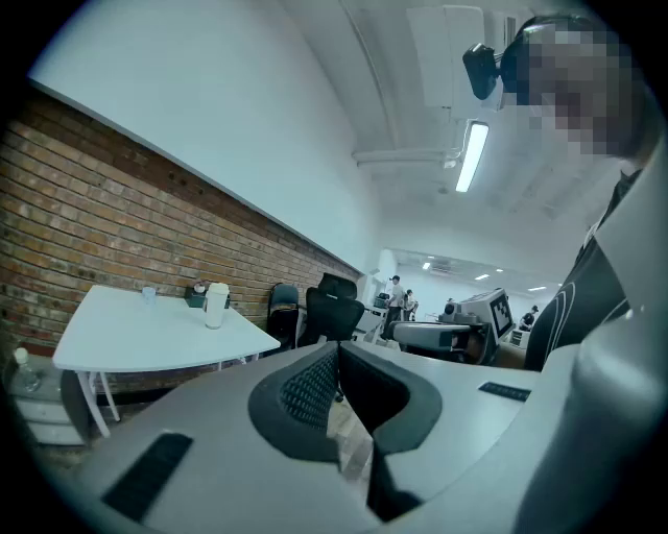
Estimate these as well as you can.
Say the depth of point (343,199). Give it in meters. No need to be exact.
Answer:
1.86 m.
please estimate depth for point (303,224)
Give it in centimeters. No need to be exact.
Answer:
132 cm.
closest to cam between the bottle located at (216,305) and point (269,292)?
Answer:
The bottle located at (216,305).
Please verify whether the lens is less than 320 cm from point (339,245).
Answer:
Yes.
